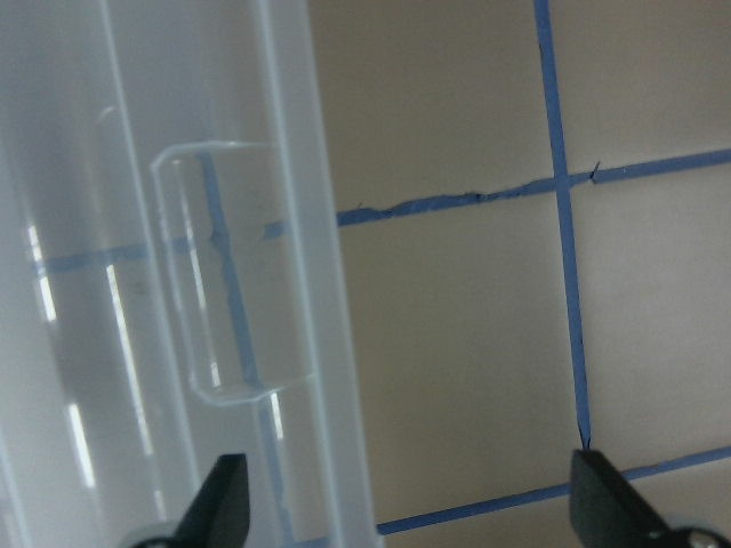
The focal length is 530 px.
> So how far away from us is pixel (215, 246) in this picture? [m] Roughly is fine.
Approximately 0.35 m
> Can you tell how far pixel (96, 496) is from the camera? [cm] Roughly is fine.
Approximately 37 cm
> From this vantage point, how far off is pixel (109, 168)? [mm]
Approximately 337 mm
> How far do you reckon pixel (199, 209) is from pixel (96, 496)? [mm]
Approximately 216 mm
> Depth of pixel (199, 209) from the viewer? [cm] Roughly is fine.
Approximately 35 cm
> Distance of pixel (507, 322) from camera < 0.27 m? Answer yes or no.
No
